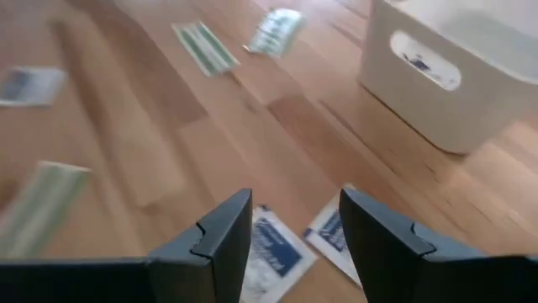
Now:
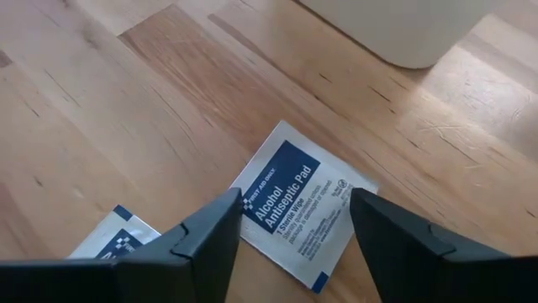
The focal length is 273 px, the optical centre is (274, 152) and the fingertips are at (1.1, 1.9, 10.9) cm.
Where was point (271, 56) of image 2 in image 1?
[358, 133]
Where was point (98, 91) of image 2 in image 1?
[254, 138]
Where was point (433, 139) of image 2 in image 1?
[465, 203]
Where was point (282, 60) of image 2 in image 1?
[364, 136]
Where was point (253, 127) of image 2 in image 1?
[342, 175]
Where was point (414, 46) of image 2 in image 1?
[455, 134]
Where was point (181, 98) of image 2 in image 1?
[301, 150]
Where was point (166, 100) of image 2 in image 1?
[292, 150]
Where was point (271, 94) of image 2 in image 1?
[356, 157]
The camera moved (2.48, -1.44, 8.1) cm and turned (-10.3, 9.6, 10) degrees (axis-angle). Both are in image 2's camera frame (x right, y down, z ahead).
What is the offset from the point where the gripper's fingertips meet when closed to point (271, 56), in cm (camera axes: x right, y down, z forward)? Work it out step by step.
In image 1: (358, 133)
Lens distortion: small
With the camera's turn undone = (358, 133) rotated by (10.3, -9.6, -10) degrees = (303, 74)
Disparity in x = 303 - 271 = 32 px
Pixels from centre = 303 - 274 = 29 px
Depth = (focal length * move right - pixels from centre * move ahead) / disparity = (273 * 2.48 - 29 * 8.1) / 32 = (677.04 - 234.9) / 32 = 442.14 / 32 = 13.8 cm
Right of the camera = (x - centre x) * depth / focal length = (271 - 274) * 13.8 / 273 = -0.2 cm
Down from the camera = (y - centre y) * depth / focal length = (56 - 152) * 13.8 / 273 = -4.9 cm
Offset = (right, down, depth) - fingertips = (-0.2, -4.9, 13.8) - (1.1, 1.9, 10.9) = (-1.3, -6.8, 2.9) cm
If I closed now, would that point be between the fingertips? no
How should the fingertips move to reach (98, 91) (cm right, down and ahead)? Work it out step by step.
In image 1: (254, 138)
Lens distortion: small
With the camera's turn undone = (254, 138) rotated by (10.3, -9.6, -10) degrees = (199, 95)
Disparity in x = 199 - 98 = 101 px
Pixels from centre = 199 - 274 = -75 px
Depth = (focal length * move right - pixels from centre * move ahead) / disparity = (273 * 2.48 - (-75) * 8.1) / 101 = (677.04 - (-607.5)) / 101 = 1284.54 / 101 = 12.7 cm
Right of the camera = (x - centre x) * depth / focal length = (98 - 274) * 12.7 / 273 = -8.2 cm
Down from the camera = (y - centre y) * depth / focal length = (91 - 152) * 12.7 / 273 = -2.8 cm
Offset = (right, down, depth) - fingertips = (-8.2, -2.8, 12.7) - (1.1, 1.9, 10.9) = (-9.3, -4.7, 1.8) cm
If I closed now, would that point be between the fingertips? no
